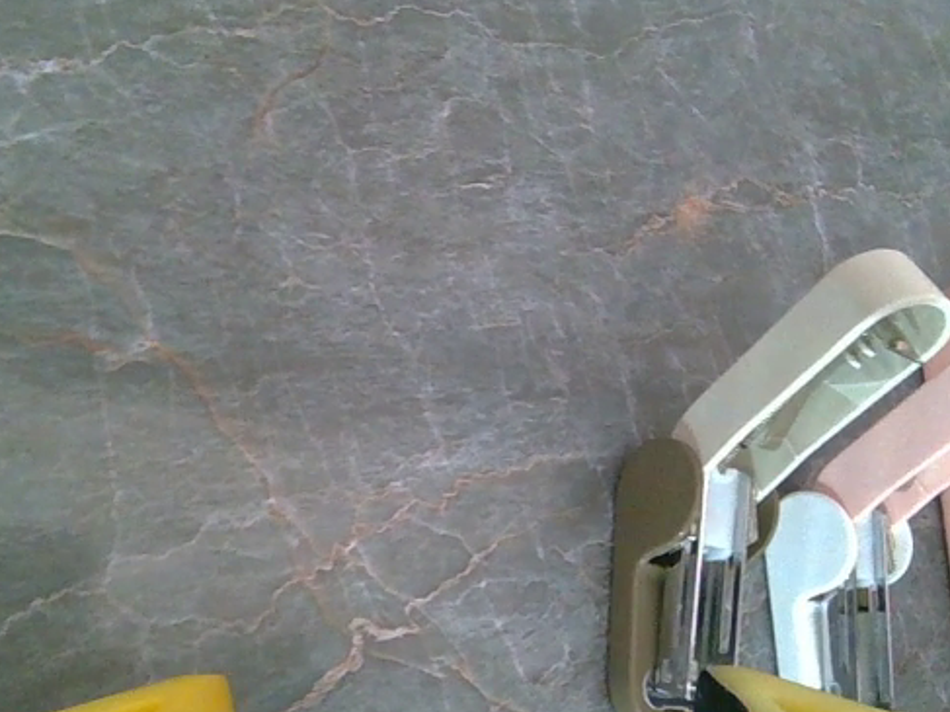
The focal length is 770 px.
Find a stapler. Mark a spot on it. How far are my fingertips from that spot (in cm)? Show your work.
Where the fingertips would meet: at (462, 711), depth ≈ 9.4 cm
Stapler: at (693, 502), depth ≈ 16.3 cm
Ahead = object depth − fingertip depth = 16.3 − 9.4 = 6.9 cm
Right of the fingertips ≈ 5.0 cm
Down from the fingertips ≈ -1.9 cm
Total distance = √(ahead² + right² + down²) = √(6.9² + 5.0² + (-1.9)²) = 8.7 cm
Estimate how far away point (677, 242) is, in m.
0.214
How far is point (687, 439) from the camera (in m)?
0.171
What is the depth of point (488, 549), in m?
0.164
